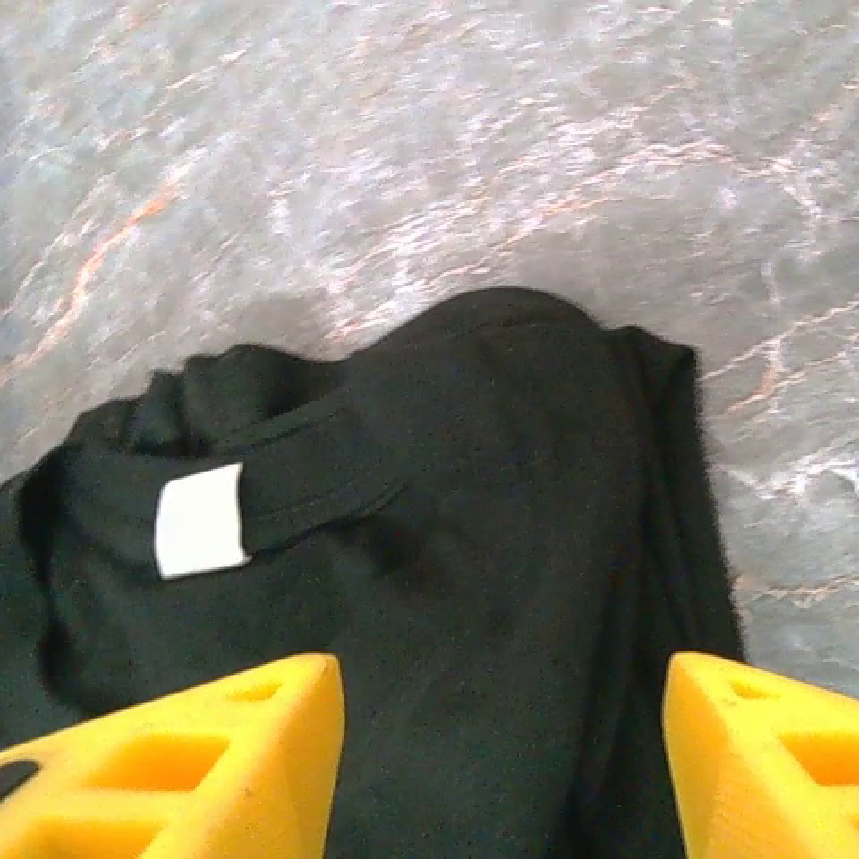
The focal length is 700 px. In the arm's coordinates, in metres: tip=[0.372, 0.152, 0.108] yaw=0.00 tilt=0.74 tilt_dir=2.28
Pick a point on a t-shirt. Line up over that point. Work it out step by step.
T-shirt: at (535, 478)
Spot straight below the gripper: (673, 604)
Gap right in the picture ≈ -0.023 m
Gap up in the picture ≈ 0.028 m
Picture right, in the arm's axes = (cos(yaw), sin(yaw)) = (cos(0.00), sin(0.00)) = (1.000, 0.000)
Picture up, in the arm's axes = (-sin(yaw), cos(yaw)) = (0.000, 1.000)
Move = gap right × picture right + gap up × picture up = -0.023 × (1.000, 0.000) + 0.028 × (0.000, 1.000) = (-0.023, 0.028) m
Target = tip + move = (0.372, 0.152) + (-0.023, 0.028) = (0.349, 0.180) m
Distance to move = √((-0.023)² + 0.028²) = 0.036 m
Lined up before the move (within 0.02 m)? 0.036 ≥ 0.02, so no
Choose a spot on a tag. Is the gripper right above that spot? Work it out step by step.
Tag: at (197, 514)
Spot straight below the gripper: (673, 604)
Gap right in the picture ≈ -0.121 m
Gap up in the picture ≈ 0.019 m
Picture right, in the arm's axes = (cos(yaw), sin(yaw)) = (cos(0.00), sin(0.00)) = (1.000, 0.000)
Picture up, in the arm's axes = (-sin(yaw), cos(yaw)) = (0.000, 1.000)
Move = gap right × picture right + gap up × picture up = -0.121 × (1.000, 0.000) + 0.019 × (0.000, 1.000) = (-0.121, 0.019) m
Target = tip + move = (0.372, 0.152) + (-0.121, 0.019) = (0.251, 0.171) m
Distance to move = √((-0.121)² + 0.019²) = 0.122 m
Lined up (within 0.02 m)? 0.122 ≥ 0.02, so no
